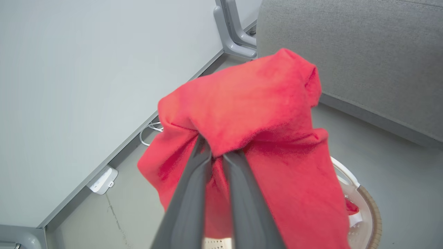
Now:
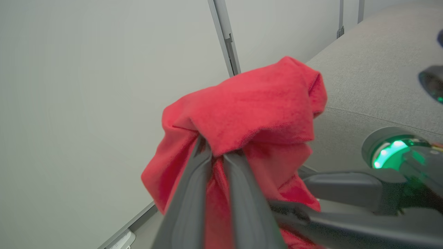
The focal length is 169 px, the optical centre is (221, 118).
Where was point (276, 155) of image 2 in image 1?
moved
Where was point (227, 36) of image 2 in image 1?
out of view
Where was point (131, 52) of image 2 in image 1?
out of view
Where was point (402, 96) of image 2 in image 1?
out of view
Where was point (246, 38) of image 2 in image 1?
out of view
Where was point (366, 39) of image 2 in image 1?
out of view
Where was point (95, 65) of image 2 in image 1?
out of view
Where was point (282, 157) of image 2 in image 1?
moved
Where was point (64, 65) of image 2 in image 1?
out of view
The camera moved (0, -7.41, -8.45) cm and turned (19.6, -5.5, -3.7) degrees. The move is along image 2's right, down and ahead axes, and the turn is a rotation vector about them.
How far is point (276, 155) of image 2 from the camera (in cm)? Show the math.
Same point in image 1: it moved, so can't triangulate
Estimated depth ≈ 9.1 cm
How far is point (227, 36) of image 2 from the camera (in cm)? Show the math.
Same point in image 1: out of view, so can't triangulate
Estimated depth ≈ 69.0 cm
